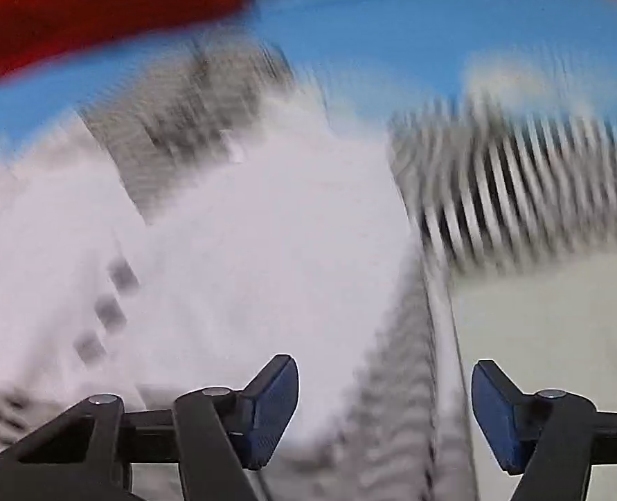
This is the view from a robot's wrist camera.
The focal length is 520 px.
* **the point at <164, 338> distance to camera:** 35.3 cm
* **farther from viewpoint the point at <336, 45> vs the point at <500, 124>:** the point at <336, 45>
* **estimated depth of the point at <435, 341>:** 32.6 cm
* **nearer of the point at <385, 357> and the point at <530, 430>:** the point at <530, 430>
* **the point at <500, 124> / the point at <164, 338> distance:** 40.7 cm
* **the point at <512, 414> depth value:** 9.1 cm
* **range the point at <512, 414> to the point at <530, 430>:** 0.5 cm
